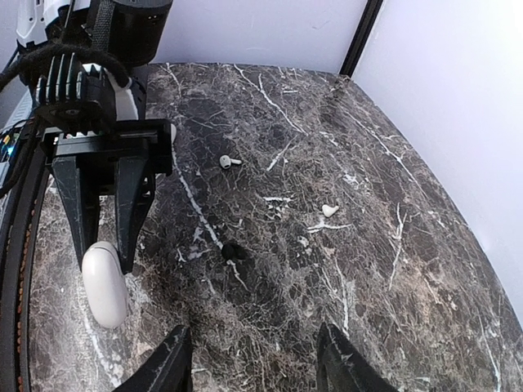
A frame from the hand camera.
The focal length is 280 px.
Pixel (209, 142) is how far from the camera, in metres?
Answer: Around 0.426 metres.
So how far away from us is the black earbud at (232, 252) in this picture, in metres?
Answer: About 0.305 metres from the camera.
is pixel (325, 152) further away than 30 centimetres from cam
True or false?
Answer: true
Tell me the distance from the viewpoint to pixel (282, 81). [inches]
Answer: It's roughly 24.3 inches from the lens.
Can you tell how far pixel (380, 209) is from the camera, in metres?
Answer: It's 0.411 metres away.
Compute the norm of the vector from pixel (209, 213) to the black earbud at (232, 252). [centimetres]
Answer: approx 6.3 centimetres
